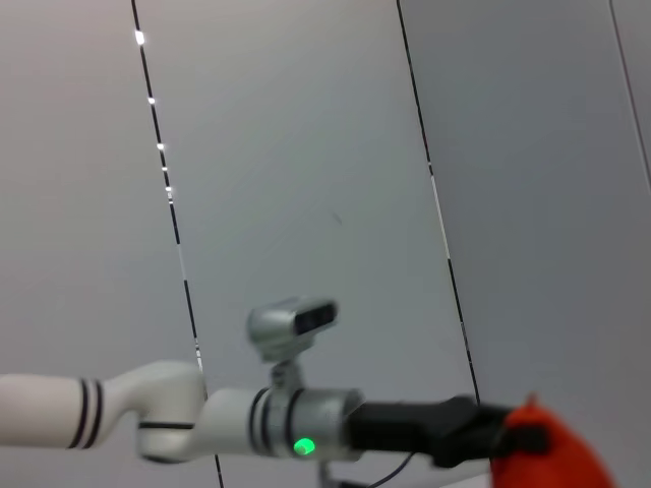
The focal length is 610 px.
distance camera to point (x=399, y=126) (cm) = 97.8
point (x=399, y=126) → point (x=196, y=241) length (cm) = 36.4
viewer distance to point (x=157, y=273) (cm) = 87.8
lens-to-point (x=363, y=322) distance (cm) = 93.7
